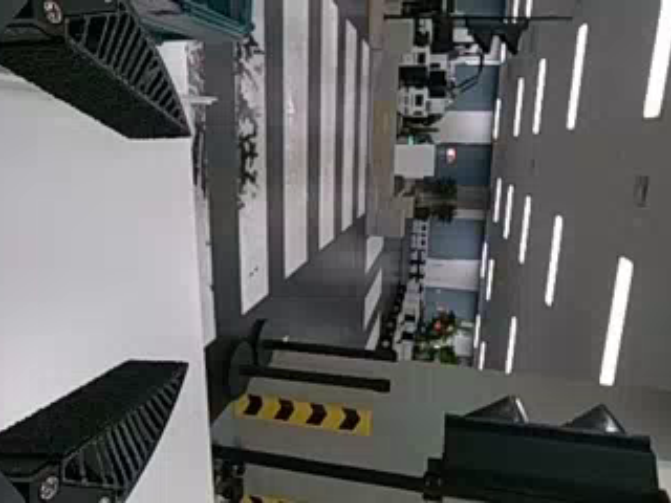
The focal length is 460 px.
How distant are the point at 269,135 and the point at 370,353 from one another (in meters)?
1.511

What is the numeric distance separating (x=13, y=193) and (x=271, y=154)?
2.607 meters

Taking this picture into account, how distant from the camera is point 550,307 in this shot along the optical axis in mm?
6182

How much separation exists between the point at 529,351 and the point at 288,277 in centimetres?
525.2

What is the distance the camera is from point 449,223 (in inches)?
478.42

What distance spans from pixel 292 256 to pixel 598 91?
3.916 meters

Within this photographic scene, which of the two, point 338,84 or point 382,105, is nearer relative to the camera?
point 338,84

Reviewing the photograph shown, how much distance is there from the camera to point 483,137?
1163.6 cm

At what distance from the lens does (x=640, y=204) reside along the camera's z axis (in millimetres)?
3591

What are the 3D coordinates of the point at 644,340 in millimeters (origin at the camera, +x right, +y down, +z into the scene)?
(2352, 678, 3363)

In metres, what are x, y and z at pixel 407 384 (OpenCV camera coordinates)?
(0.465, 0.851, 2.892)

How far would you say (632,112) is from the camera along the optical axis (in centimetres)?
390.2

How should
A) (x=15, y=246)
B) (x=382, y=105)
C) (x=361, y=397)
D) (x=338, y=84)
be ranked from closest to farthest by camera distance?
(x=15, y=246)
(x=361, y=397)
(x=338, y=84)
(x=382, y=105)

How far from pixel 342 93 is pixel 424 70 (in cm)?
465.2

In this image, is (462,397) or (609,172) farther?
(609,172)

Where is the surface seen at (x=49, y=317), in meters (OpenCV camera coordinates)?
(-0.267, 0.062, 0.431)

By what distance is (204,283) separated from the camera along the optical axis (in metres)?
2.213

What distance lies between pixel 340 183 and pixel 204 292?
2.951 meters

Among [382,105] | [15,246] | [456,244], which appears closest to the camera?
[15,246]

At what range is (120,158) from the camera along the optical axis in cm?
50.7

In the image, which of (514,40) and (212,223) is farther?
(514,40)

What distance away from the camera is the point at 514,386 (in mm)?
2861

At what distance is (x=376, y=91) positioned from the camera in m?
6.659
